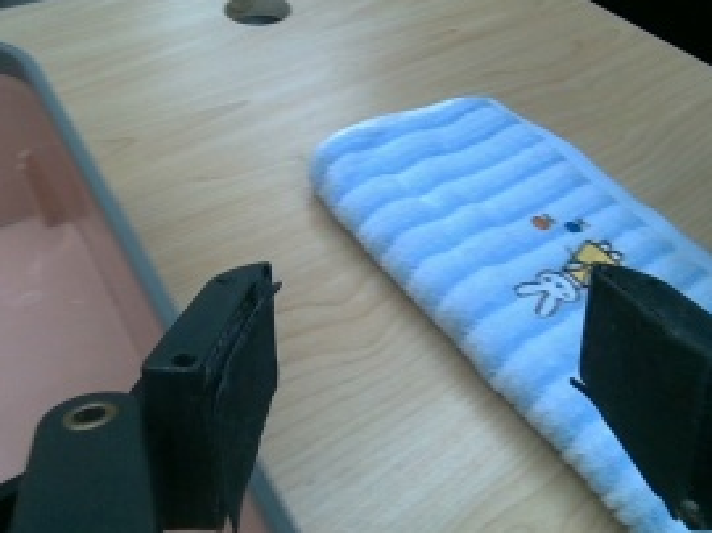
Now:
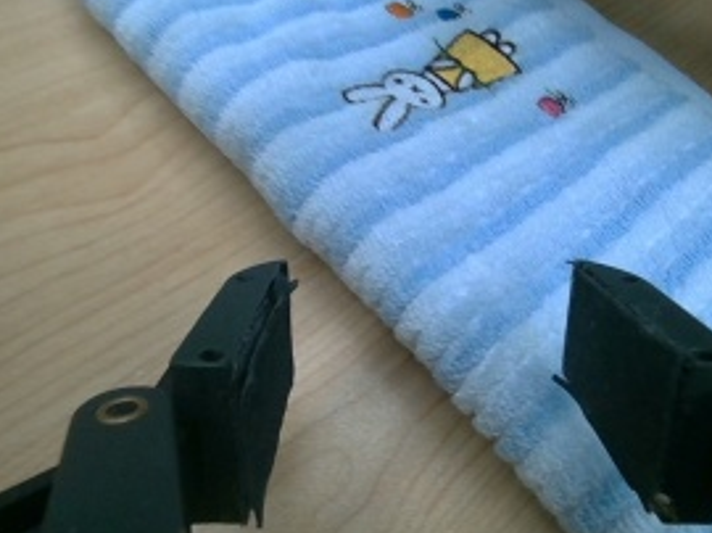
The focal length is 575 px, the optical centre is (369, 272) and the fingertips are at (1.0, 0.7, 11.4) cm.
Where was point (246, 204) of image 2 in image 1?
[448, 356]
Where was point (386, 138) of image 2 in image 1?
[547, 322]
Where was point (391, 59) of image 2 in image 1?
[540, 262]
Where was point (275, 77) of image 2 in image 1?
[475, 279]
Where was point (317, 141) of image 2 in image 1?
[505, 324]
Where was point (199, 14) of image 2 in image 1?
[416, 228]
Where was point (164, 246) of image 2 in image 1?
[400, 383]
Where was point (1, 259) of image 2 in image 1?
[299, 387]
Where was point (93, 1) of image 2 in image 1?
[340, 210]
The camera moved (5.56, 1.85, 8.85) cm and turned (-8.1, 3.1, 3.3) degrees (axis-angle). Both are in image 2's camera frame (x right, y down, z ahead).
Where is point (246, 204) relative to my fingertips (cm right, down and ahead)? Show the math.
In image 1: (448, 356)
Lens distortion: small
With the camera's turn undone = (448, 356) rotated by (8.1, -3.1, -3.3) degrees = (418, 270)
Disparity in x = 418 − 246 = 172 px
Pixels from centre = 418 − 369 = 49 px
Depth = (focal length × move right − pixels from centre × move ahead) / disparity = (575 × 5.56 − 49 × 8.85) / 172 = (3197 − 433.65) / 172 = 2763.35 / 172 = 16.1 cm
Right of the camera = (x − centre x) × depth / focal length = (246 − 369) × 16.1 / 575 = -3.4 cm
Down from the camera = (y − centre y) × depth / focal length = (204 − 272) × 16.1 / 575 = -1.9 cm
From the fingertips = (right, down, depth) − fingertips = (-3.4, -1.9, 16.1) − (1.0, 0.7, 11.4) = (-4.4, -2.6, 4.7) cm
If I closed now, would that point be between the fingertips? no
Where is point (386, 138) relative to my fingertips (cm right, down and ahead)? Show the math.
In image 1: (547, 322)
Lens distortion: small
With the camera's turn undone = (547, 322) rotated by (8.1, -3.1, -3.3) degrees = (513, 231)
Disparity in x = 513 − 386 = 127 px
Pixels from centre = 513 − 369 = 144 px
Depth = (focal length × move right − pixels from centre × move ahead) / disparity = (575 × 5.56 − 144 × 8.85) / 127 = (3197 − 1274.4) / 127 = 1922.6 / 127 = 15.1 cm
Right of the camera = (x − centre x) × depth / focal length = (386 − 369) × 15.1 / 575 = 0.4 cm
Down from the camera = (y − centre y) × depth / focal length = (138 − 272) × 15.1 / 575 = -3.5 cm
From the fingertips = (right, down, depth) − fingertips = (0.4, -3.5, 15.1) − (1.0, 0.7, 11.4) = (-0.6, -4.2, 3.7) cm
If I closed now, would that point be between the fingertips? no
